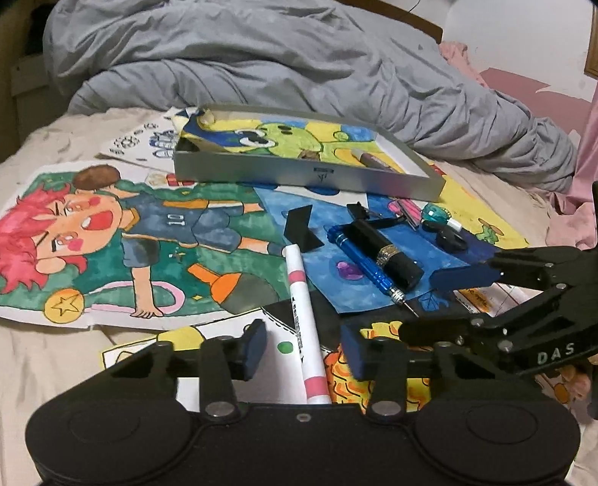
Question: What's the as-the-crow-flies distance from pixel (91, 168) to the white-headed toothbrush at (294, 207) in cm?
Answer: I can't find the white-headed toothbrush in this picture.

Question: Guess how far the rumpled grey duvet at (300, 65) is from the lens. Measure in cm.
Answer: It's 50.2 centimetres away.

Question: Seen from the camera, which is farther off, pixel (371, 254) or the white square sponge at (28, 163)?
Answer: I don't see the white square sponge anywhere in the frame.

